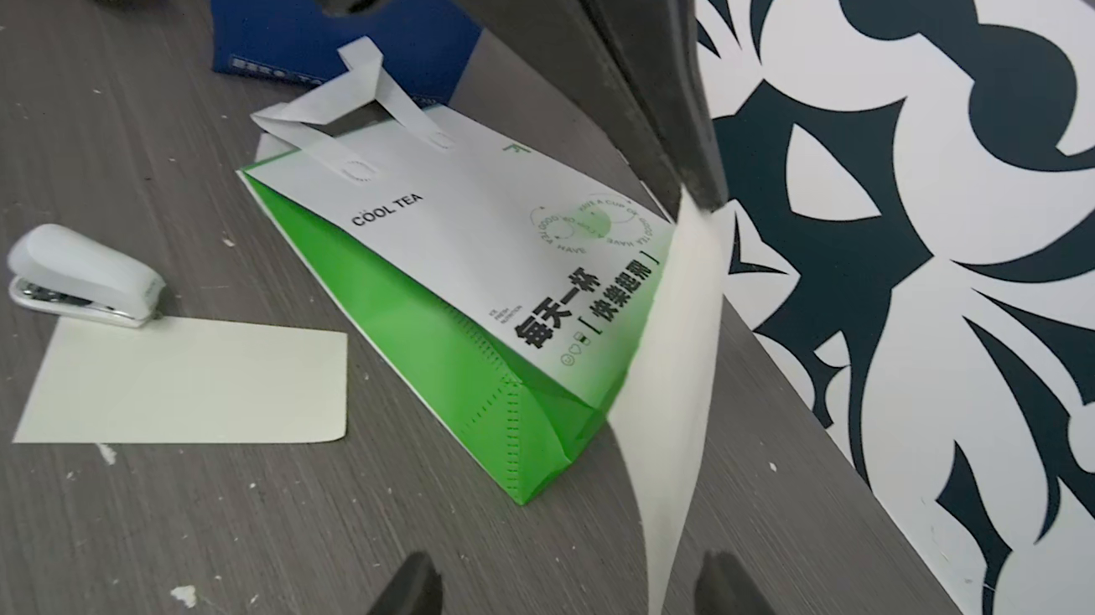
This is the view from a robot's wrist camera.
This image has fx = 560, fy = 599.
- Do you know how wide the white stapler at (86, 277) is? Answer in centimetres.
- Just about 4.0cm.
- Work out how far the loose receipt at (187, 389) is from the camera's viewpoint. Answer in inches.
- The depth is 11.6in.
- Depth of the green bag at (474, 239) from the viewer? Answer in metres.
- Looks like 0.363m.
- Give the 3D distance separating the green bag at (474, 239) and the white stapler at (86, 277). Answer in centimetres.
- About 19.3cm, straight-line.
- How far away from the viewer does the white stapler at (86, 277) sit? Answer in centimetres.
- 27.4cm.
